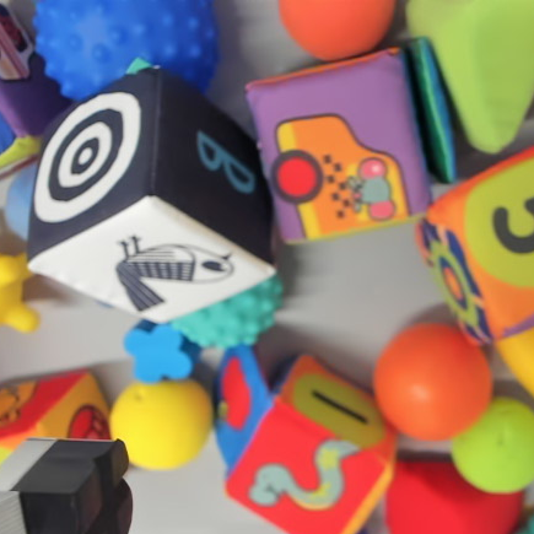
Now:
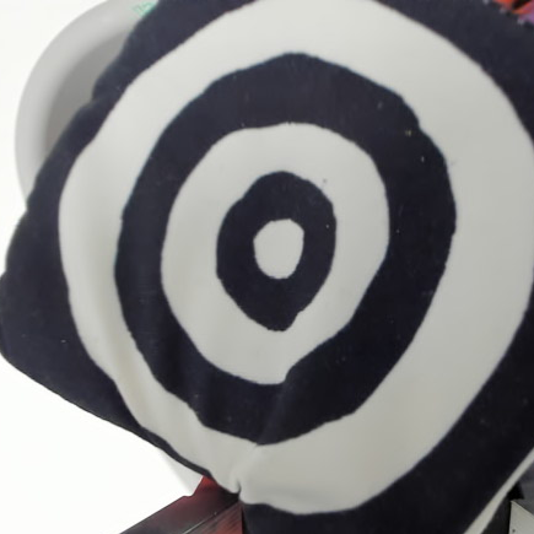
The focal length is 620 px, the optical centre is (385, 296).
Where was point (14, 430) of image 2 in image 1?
out of view
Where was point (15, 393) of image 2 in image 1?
out of view
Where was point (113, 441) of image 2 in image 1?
out of view
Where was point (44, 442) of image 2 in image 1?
out of view
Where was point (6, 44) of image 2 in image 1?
out of view
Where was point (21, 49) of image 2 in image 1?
out of view
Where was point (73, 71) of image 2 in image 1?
out of view
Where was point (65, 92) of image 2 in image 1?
out of view
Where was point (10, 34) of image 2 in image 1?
out of view
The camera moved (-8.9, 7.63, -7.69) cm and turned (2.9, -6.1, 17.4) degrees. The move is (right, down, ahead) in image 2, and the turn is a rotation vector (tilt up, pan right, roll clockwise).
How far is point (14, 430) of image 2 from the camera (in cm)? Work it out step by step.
In image 1: out of view, so can't triangulate
Estimated depth ≈ 53.6 cm
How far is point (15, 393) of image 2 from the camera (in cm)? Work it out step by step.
In image 1: out of view, so can't triangulate
Estimated depth ≈ 52.5 cm
